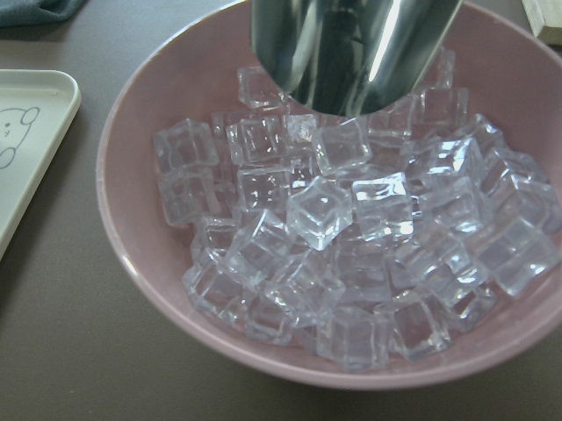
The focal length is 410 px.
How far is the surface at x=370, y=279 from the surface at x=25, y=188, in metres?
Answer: Estimated: 0.229 m.
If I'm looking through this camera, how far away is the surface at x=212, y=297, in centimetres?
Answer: Maybe 17.3 cm.
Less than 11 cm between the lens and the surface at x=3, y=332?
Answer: no
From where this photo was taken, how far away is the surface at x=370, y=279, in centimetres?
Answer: Approximately 17.9 cm.
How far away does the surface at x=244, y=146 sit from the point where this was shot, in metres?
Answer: Roughly 0.215 m from the viewpoint.
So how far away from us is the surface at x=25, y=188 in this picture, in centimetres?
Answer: It's about 26.6 cm away.
